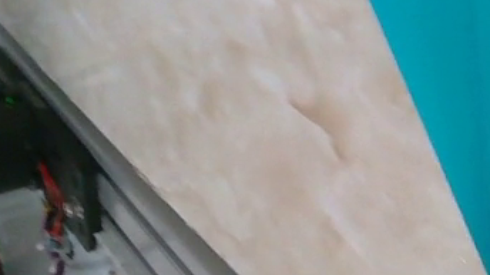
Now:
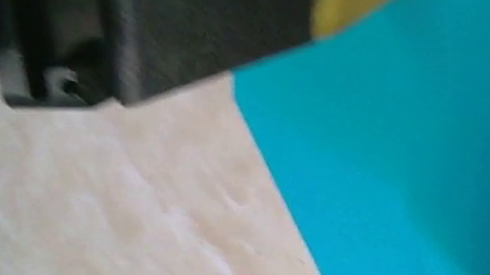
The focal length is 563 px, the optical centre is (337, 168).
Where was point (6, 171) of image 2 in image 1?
out of view
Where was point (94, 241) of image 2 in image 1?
[152, 13]
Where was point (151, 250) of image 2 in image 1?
[198, 1]
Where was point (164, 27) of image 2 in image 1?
out of view
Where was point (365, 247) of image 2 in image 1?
out of view
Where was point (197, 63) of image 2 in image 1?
out of view
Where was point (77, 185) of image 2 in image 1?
out of view
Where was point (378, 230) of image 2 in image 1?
out of view
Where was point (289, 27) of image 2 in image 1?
out of view
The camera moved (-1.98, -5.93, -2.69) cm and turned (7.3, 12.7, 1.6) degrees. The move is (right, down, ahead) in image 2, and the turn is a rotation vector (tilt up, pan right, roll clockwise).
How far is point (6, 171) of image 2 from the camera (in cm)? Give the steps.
In image 1: out of view, so can't triangulate
Estimated depth ≈ 25.9 cm
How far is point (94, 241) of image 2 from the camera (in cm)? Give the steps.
In image 1: (152, 13)
Lens distortion: small
With the camera's turn undone = (152, 13) rotated by (-7.3, -12.7, -1.6) degrees = (4, 83)
Disparity in y = 83 - 241 = -158 px
Pixels from centre = 83 - 168 = -85 px
Depth = (focal length * move down - pixels from centre * move ahead) / disparity = (563 * (-5.93) - (-85) * (-2.69)) / (-158) = (-3338.59 - 228.65) / (-158) = -3567.24 / (-158) = 22.6 cm
